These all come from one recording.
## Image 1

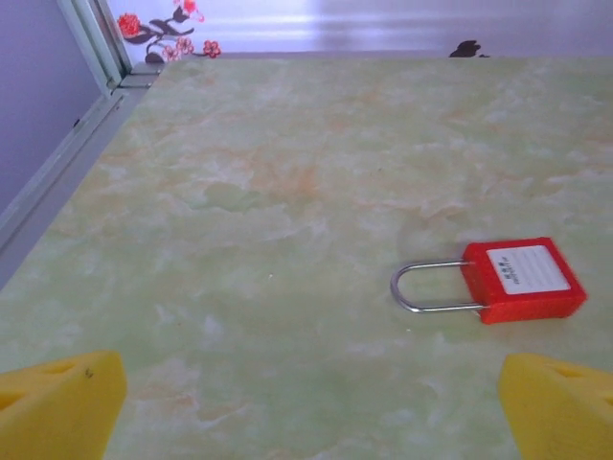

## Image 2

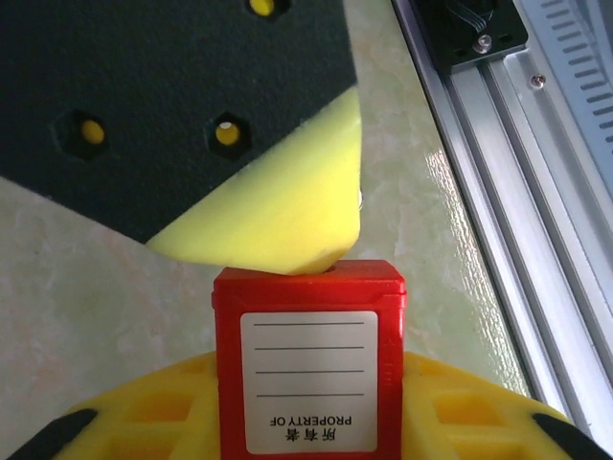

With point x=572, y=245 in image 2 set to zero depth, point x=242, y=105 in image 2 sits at -0.213 metres.
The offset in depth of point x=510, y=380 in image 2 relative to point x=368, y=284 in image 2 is 0.174 metres.
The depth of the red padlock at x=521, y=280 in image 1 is 0.181 metres.
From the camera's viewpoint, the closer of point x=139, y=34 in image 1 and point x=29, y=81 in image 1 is point x=29, y=81 in image 1.
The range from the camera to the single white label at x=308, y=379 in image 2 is 0.074 metres.
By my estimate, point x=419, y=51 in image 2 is 0.308 metres from the camera.
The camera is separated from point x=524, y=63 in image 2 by 0.291 metres.
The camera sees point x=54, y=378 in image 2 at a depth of 0.295 metres.
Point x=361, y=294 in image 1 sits 0.205 metres from the camera.
